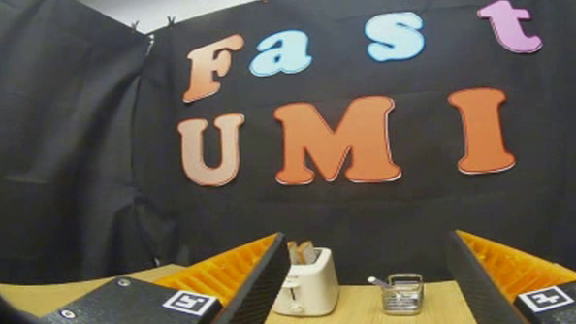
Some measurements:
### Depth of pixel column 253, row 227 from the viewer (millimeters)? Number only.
920

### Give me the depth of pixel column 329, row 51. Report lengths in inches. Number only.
34.2

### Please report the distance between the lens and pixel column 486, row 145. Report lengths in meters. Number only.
0.688

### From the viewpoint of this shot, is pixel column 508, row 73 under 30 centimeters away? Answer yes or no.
no

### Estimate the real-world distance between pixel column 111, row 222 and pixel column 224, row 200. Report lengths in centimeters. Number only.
40.9

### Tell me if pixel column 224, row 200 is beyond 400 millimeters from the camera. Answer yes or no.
yes

